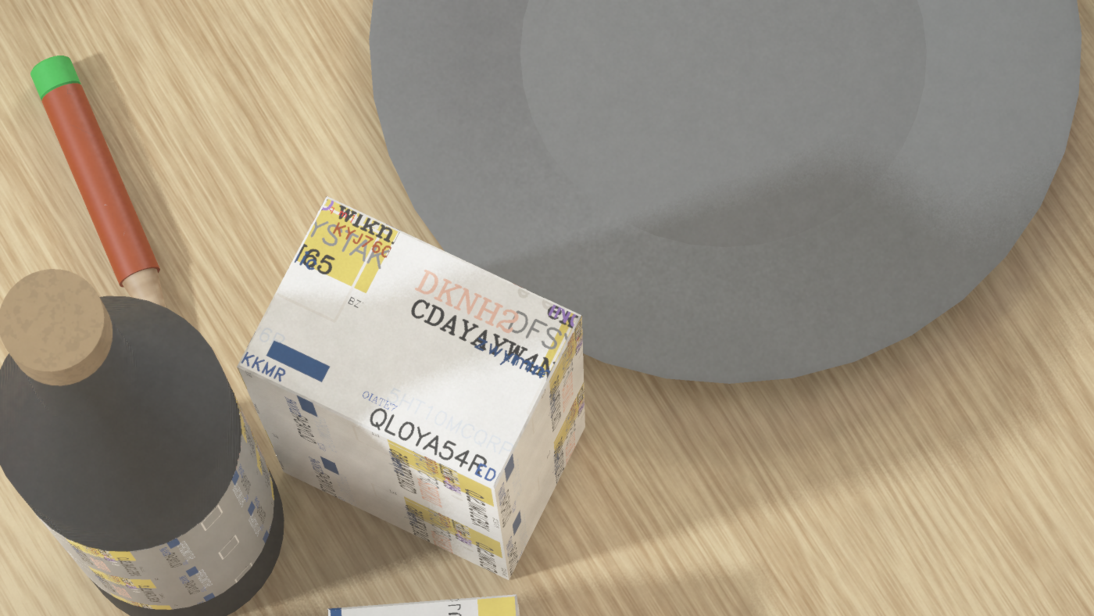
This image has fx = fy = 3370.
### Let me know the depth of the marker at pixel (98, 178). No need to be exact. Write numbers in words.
one hundred twenty-six centimetres

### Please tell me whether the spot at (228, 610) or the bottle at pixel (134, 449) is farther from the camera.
the spot at (228, 610)

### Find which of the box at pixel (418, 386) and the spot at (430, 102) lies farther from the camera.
the spot at (430, 102)

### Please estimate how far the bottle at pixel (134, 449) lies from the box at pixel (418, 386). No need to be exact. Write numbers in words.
eleven centimetres

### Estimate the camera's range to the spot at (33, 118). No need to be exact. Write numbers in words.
one hundred twenty-eight centimetres

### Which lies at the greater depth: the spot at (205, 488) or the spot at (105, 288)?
the spot at (105, 288)

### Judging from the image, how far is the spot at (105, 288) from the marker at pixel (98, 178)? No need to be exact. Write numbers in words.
four centimetres

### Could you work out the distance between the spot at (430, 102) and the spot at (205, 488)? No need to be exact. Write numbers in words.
twenty-five centimetres

